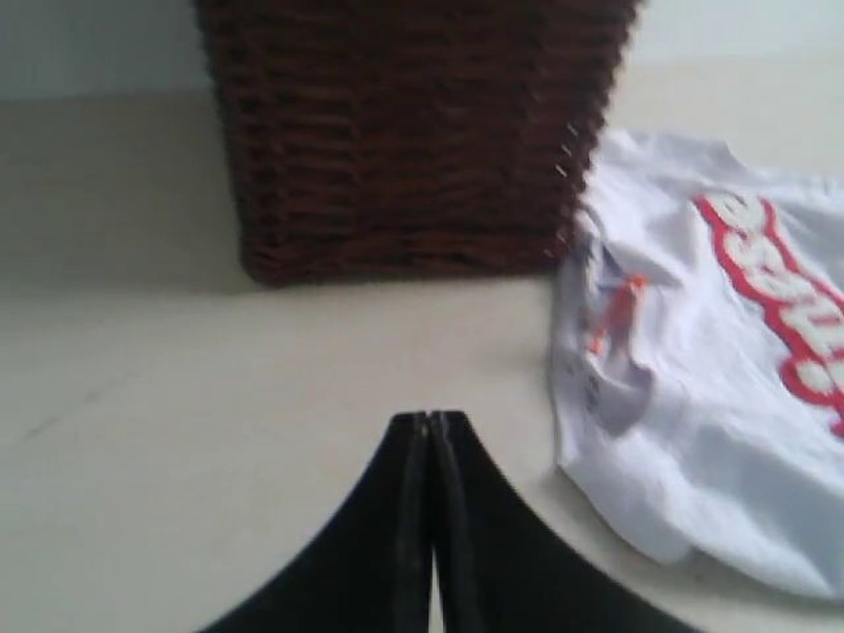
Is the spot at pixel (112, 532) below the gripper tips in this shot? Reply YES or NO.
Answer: YES.
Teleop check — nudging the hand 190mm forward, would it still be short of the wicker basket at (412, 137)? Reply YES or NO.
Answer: YES
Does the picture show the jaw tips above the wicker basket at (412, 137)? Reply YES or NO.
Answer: NO.
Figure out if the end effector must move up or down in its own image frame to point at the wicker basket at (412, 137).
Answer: Up, as the camera sees it.
